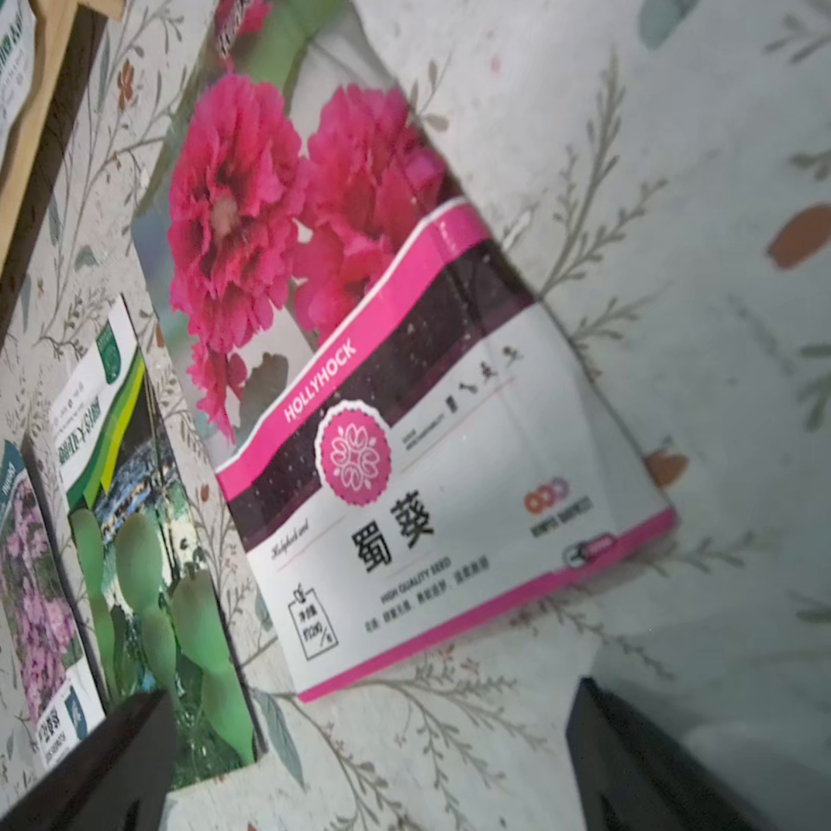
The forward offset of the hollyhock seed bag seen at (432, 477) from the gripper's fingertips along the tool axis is 38 millimetres.
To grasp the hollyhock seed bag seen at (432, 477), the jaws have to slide right.
